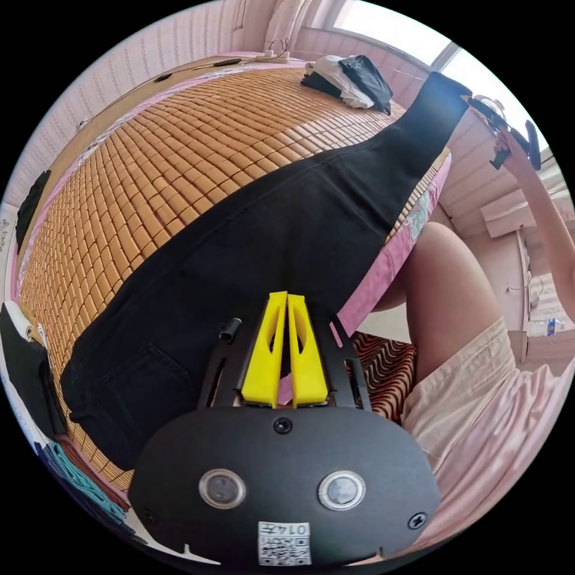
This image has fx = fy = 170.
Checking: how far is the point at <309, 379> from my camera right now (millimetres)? The point at <309, 379> lies at roughly 67 millimetres from the camera.
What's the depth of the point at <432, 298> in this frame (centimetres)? Seen from the camera, the point at <432, 298> lies at a depth of 25.5 centimetres.
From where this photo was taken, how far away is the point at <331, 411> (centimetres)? The z-distance from the camera to the point at <331, 411> is 4.9 centimetres.
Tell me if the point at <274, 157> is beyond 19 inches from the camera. no
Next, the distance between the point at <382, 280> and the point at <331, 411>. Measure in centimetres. Straight-line distance, the point at <382, 280> to the point at <331, 411>: 26.5 centimetres.
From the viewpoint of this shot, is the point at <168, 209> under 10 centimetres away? no
